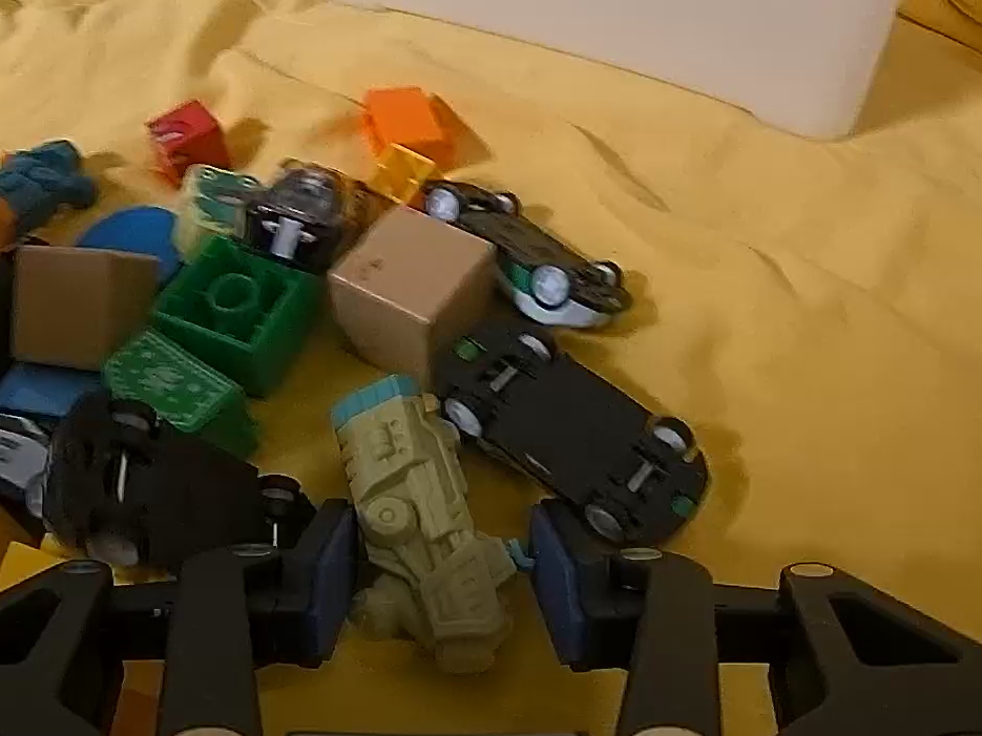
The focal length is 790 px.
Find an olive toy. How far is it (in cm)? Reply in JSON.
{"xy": [424, 533], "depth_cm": 12.9}
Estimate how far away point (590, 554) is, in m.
0.10
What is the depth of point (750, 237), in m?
0.22
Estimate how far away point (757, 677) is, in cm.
13.2
